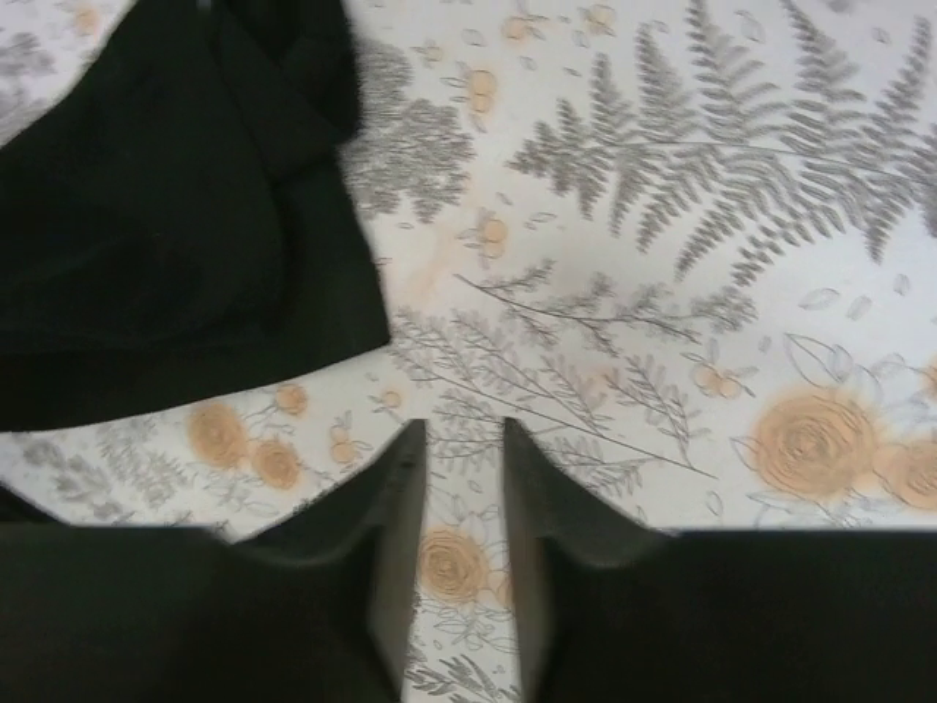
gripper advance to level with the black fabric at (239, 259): 0.120 meters
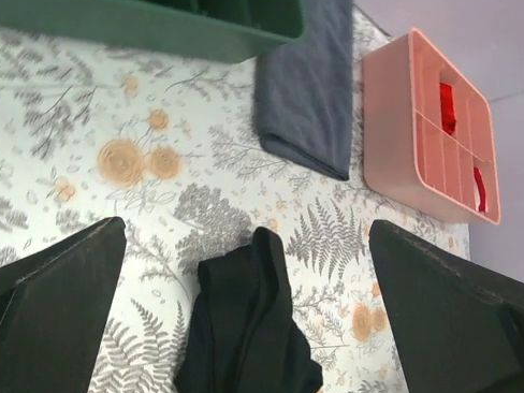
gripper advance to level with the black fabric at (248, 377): 0.016 meters
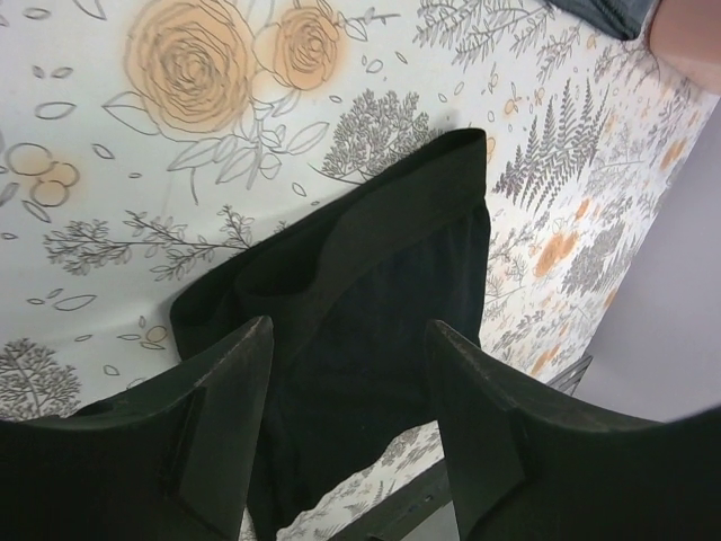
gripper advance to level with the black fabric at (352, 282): 0.049 meters
